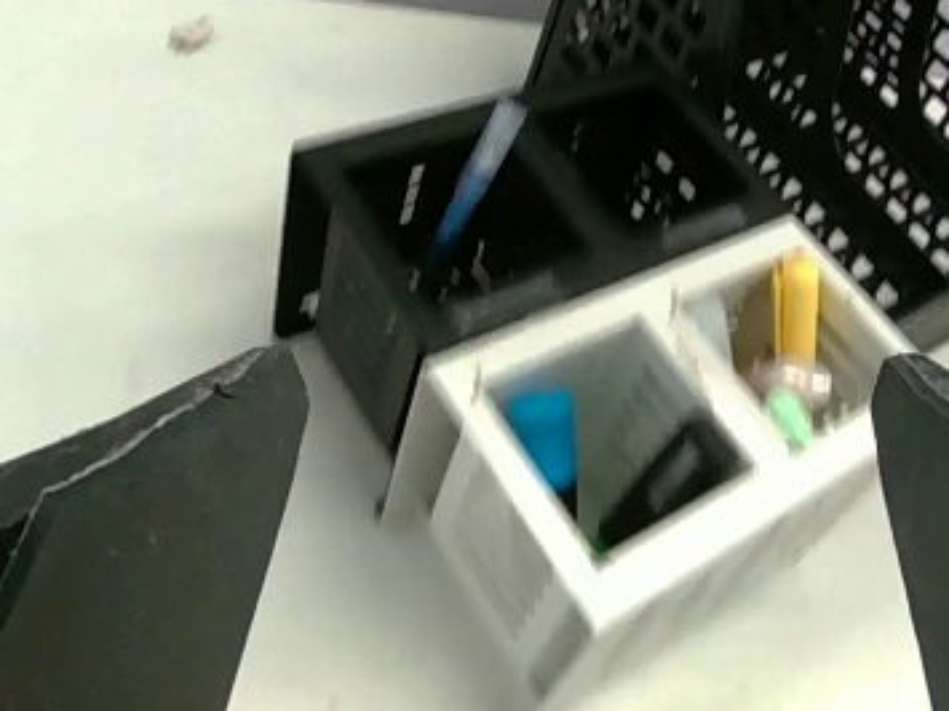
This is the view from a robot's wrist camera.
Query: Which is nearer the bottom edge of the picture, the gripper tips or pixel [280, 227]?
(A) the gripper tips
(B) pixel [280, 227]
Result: (A)
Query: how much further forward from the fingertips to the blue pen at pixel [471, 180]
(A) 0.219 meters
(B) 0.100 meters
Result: (A)
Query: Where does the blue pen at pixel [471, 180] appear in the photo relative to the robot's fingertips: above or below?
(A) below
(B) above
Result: (B)
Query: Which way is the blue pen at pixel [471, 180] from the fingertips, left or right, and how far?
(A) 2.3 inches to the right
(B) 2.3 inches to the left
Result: (B)
